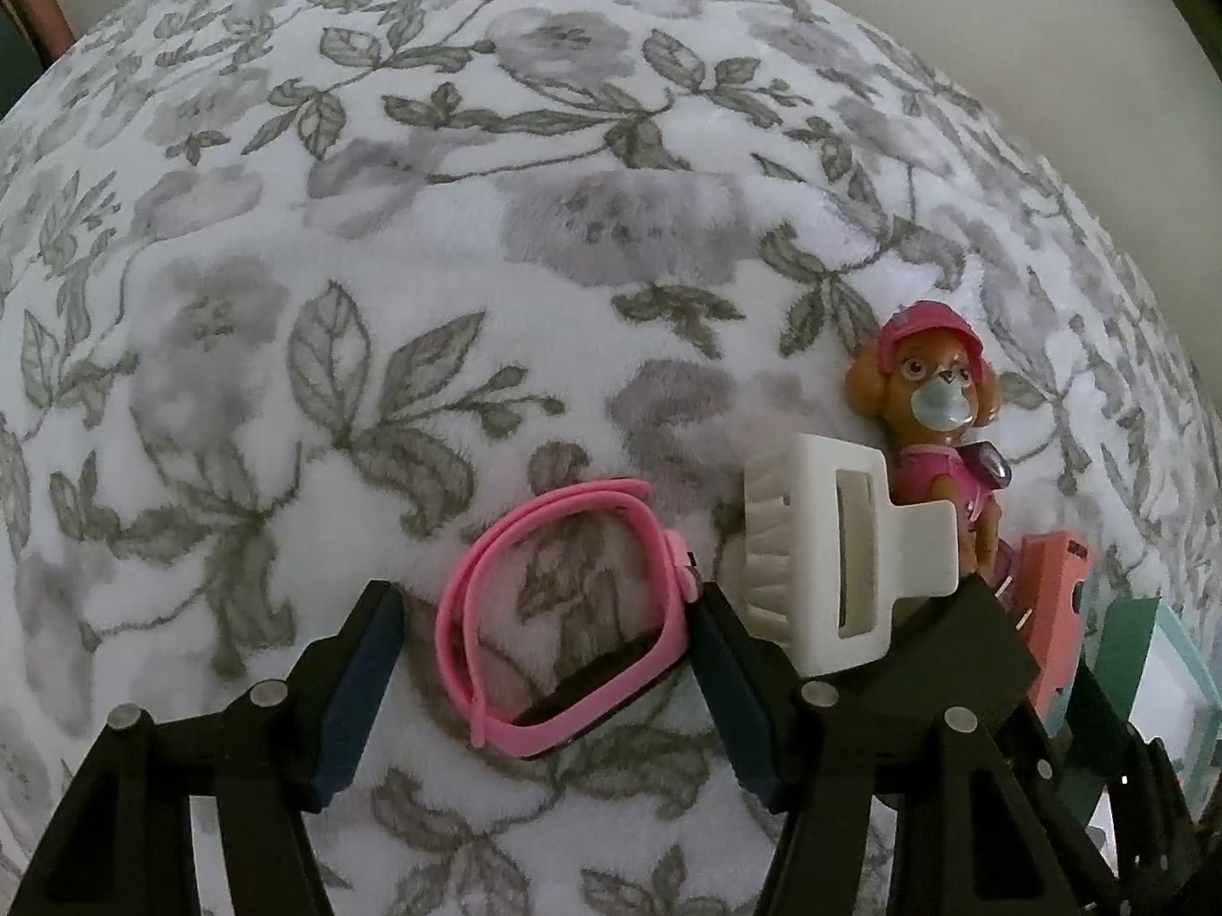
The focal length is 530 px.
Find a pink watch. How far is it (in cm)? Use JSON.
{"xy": [618, 676], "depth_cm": 10.1}
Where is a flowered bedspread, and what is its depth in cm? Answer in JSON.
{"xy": [387, 231], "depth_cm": 13.5}
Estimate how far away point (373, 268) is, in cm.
13.8
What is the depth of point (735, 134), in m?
0.158
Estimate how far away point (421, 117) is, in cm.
15.8
